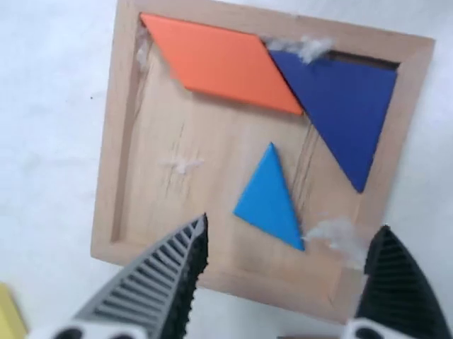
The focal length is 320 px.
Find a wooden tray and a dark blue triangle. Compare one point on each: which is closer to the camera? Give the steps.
Wooden tray: pixel (158, 121), depth ≈ 14.2 cm
Dark blue triangle: pixel (345, 97), depth ≈ 12.1 cm
Compare the depths: 12.1 < 14.2
Closer: dark blue triangle
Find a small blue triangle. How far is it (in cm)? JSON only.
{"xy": [265, 204], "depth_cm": 13.7}
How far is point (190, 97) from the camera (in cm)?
13.7
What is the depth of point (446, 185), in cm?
12.7
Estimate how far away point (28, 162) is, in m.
0.158
